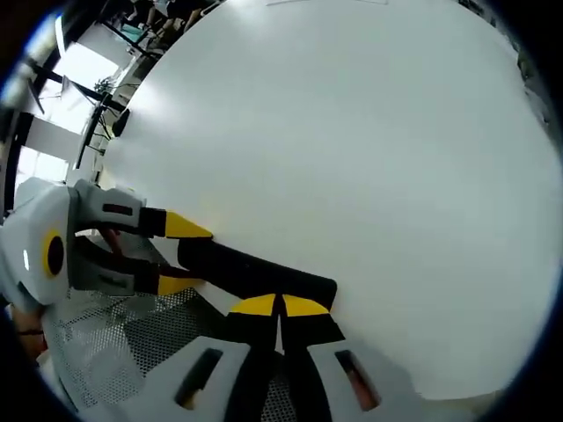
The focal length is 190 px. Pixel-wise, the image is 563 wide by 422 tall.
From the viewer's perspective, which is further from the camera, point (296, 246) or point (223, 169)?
point (223, 169)

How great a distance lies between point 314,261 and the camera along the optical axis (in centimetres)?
10.9

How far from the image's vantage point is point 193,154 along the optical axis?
16.8 cm

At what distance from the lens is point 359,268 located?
0.328ft

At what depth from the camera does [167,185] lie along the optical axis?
0.177 m

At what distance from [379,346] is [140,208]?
0.574ft

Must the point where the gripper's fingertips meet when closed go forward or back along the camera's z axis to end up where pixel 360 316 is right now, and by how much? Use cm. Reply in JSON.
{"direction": "back", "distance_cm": 3.3}

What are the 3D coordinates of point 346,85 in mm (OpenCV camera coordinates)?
(55, -105, 122)

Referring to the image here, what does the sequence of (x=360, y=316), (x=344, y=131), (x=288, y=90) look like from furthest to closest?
(x=288, y=90) > (x=344, y=131) > (x=360, y=316)

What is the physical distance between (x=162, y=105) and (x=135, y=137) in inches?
3.74

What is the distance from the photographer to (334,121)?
0.121 meters

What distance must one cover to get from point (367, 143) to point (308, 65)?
0.105m

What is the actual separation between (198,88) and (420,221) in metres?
0.296

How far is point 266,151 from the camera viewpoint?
135 millimetres

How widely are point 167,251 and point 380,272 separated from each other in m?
0.180

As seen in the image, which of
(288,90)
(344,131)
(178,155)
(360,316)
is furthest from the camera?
(178,155)

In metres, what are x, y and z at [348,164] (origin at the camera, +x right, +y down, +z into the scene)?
(0.044, -0.031, 0.112)

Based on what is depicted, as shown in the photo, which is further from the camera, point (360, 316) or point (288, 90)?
point (288, 90)

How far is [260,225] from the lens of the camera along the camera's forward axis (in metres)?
0.126

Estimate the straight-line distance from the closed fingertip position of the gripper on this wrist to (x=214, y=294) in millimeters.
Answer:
63

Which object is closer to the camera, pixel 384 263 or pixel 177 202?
pixel 384 263

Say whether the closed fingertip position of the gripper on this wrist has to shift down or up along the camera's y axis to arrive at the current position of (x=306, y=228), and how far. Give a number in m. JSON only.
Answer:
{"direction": "up", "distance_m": 0.045}

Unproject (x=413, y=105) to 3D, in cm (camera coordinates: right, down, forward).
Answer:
(10.3, -8.2, 9.9)

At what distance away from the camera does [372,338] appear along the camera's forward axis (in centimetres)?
8.9

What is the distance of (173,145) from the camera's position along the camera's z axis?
0.621 feet

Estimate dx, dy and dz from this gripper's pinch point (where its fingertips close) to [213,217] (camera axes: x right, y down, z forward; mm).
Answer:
(-65, -51, 14)

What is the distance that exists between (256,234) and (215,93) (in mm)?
180
